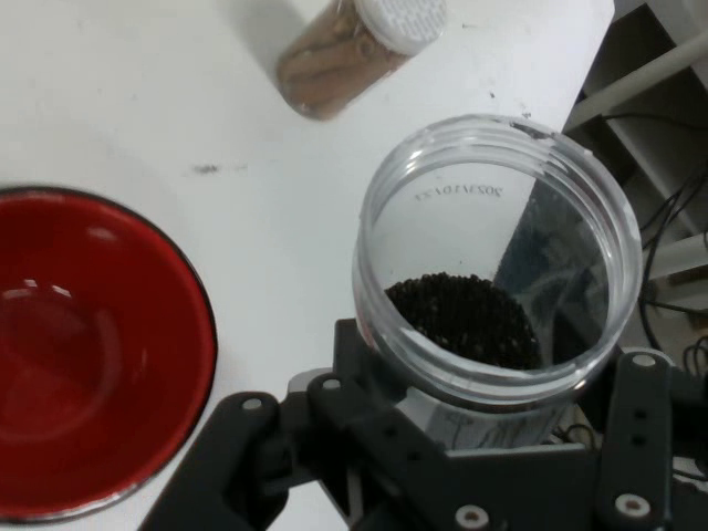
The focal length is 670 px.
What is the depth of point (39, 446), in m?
0.34
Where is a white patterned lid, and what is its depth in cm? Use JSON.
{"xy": [404, 24], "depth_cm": 40.8}
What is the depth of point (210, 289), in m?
0.42
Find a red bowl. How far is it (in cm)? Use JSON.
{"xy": [108, 332], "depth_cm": 36.7}
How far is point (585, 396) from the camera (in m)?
0.16
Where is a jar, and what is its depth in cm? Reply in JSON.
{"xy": [360, 41], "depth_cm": 42.2}
